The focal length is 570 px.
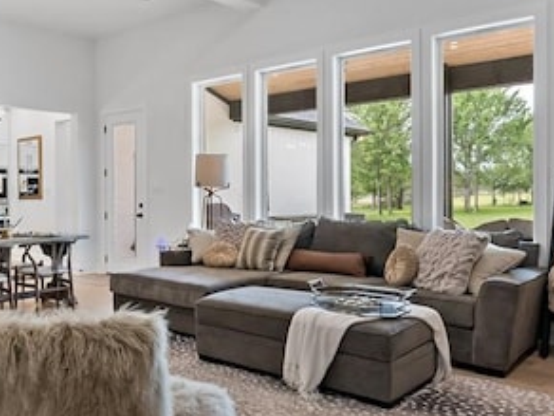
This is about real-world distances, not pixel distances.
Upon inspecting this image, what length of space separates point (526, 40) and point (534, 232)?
1560mm

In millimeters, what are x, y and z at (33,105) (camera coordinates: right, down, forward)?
(-3266, -1370, 7413)

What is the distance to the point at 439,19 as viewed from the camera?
493 centimetres

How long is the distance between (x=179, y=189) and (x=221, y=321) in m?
3.53

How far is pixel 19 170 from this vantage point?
976 centimetres

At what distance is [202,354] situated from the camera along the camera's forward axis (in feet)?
12.6

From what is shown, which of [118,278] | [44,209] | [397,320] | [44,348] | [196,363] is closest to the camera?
[44,348]

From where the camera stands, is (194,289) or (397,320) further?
(194,289)

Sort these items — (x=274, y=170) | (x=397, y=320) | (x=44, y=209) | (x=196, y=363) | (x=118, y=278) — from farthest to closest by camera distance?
(x=44, y=209) > (x=274, y=170) > (x=118, y=278) > (x=196, y=363) > (x=397, y=320)

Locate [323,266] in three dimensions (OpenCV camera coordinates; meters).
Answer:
(0.37, 0.48, 4.78)

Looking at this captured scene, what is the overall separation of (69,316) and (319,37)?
4.78m

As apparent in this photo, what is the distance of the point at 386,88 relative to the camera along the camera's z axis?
5.48 metres

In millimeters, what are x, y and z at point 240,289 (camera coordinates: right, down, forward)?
(-267, 564, 3990)

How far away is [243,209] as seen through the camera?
6.37m

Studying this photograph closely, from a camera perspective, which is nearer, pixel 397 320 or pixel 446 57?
pixel 397 320

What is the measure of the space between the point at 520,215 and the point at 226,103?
3.64 meters

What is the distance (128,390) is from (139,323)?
169 mm

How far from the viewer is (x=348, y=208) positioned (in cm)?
571

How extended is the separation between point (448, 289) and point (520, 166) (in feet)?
4.93

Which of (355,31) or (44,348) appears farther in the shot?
(355,31)

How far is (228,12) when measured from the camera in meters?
6.48

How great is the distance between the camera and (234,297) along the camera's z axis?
3752 millimetres

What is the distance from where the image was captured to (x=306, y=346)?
3.20 metres
